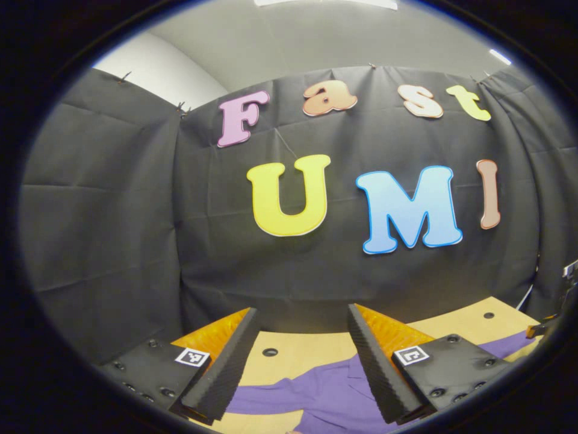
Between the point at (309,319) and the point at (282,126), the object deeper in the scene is the point at (282,126).
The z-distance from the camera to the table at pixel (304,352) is 571 mm.
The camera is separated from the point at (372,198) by 655 mm.
